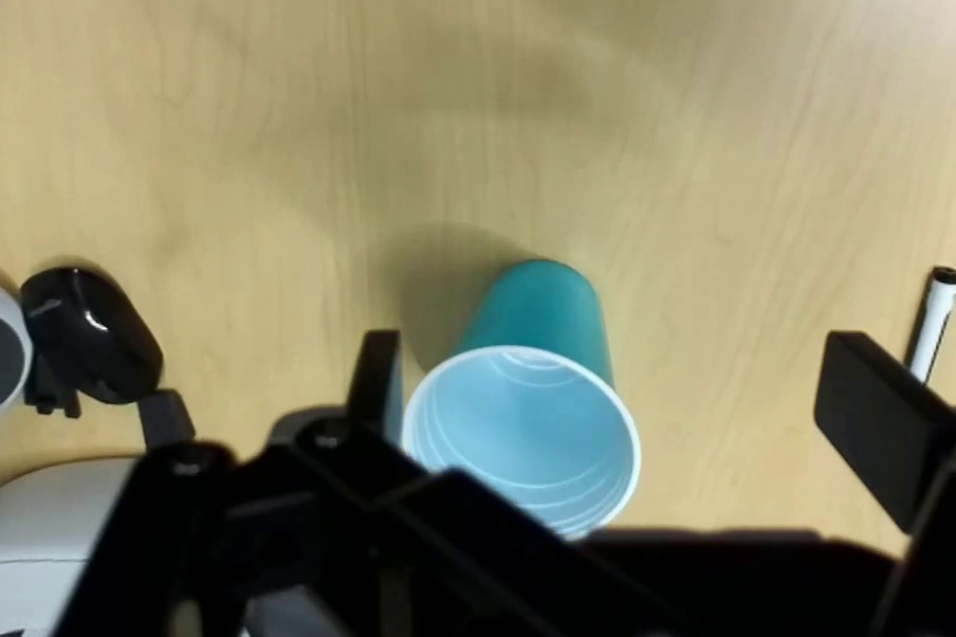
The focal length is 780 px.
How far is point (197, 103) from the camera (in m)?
0.39
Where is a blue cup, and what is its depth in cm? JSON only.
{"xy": [519, 419], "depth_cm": 38.5}
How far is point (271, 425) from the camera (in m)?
0.47
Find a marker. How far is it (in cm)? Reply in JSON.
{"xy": [937, 305], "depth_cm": 37.5}
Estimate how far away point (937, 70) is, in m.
0.34
